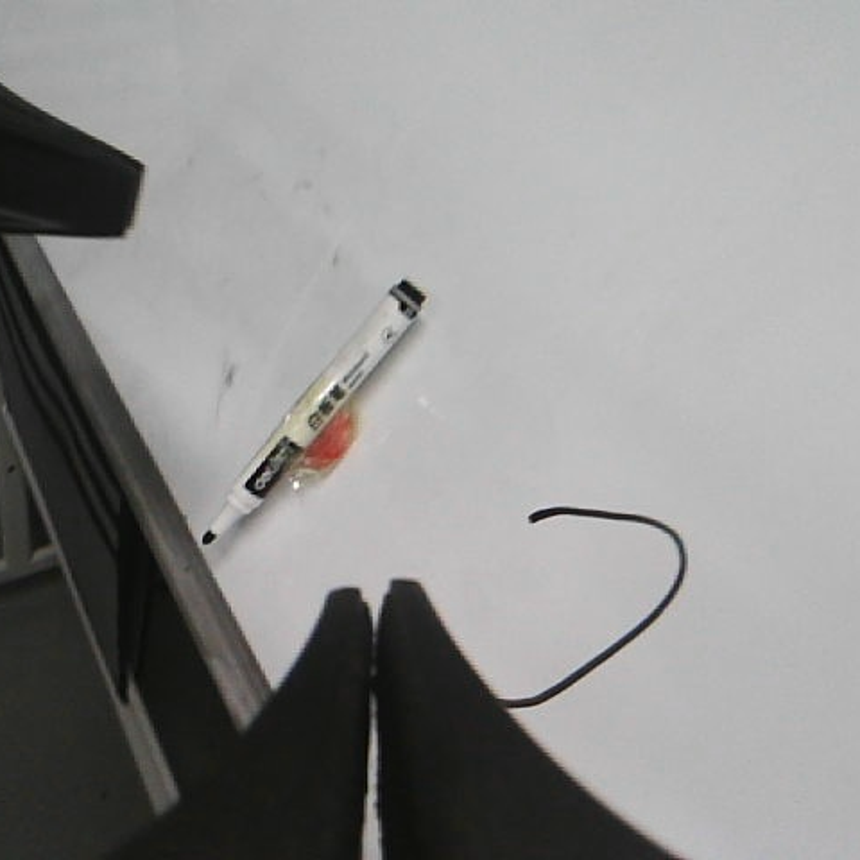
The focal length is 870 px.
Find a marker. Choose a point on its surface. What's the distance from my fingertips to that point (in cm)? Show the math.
Where the fingertips would meet: at (390, 649), depth ≈ 11.7 cm
Marker: at (396, 314), depth ≈ 35.1 cm
Forward = object depth − fingertip depth = 35.1 − 11.7 = 23.4 cm
Right of the fingertips ≈ 0.4 cm
Down from the fingertips ≈ -7.1 cm
Total distance = √(forward² + right² + down²) = √(23.4² + 0.4² + (-7.1)²) = 24.5 cm
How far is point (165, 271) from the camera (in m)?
0.470
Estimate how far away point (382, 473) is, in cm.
35.6
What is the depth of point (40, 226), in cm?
23.9
